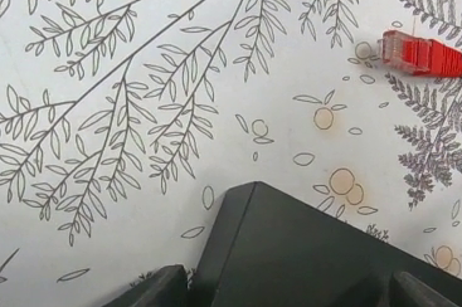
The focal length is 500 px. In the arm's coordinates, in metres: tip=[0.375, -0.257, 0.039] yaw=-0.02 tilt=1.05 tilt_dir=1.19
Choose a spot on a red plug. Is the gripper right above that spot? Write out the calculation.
Red plug: at (412, 54)
Where the gripper would land: (287, 281)
Gap right in the image ≈ 0.063 m
Gap up in the image ≈ 0.088 m
Image right, in the arm's axes = (cos(yaw), sin(yaw)) = (cos(-0.02), sin(-0.02)) = (1.000, -0.020)
Image up, in the arm's axes = (-sin(yaw), cos(yaw)) = (0.020, 1.000)
Move = gap right × image right + gap up × image up = 0.063 × (1.000, -0.020) + 0.088 × (0.020, 1.000) = (0.065, 0.087) m
Goal = tip + move = (0.375, -0.257) + (0.065, 0.087) = (0.440, -0.170) m
Distance to move = √(0.065² + 0.087²) = 0.109 m
Lined up (within 0.02 m)? 0.109 ≥ 0.02, so no
